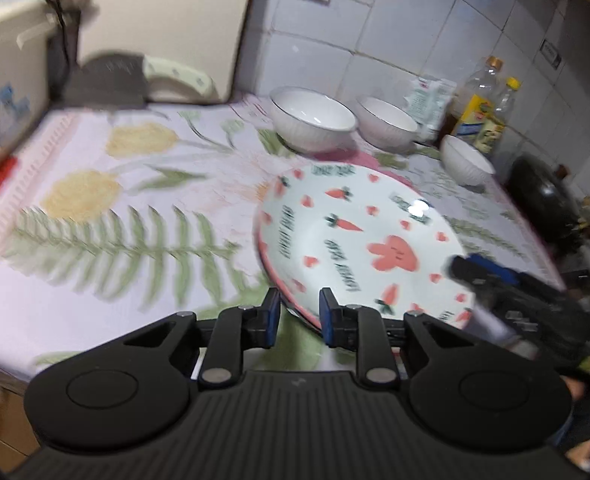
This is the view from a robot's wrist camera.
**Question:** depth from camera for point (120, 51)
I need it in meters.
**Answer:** approximately 0.284 meters

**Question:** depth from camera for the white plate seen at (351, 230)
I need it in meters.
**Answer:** approximately 0.250 meters

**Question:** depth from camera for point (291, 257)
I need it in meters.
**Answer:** approximately 0.210 meters

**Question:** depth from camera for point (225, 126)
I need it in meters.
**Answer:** approximately 0.358 meters

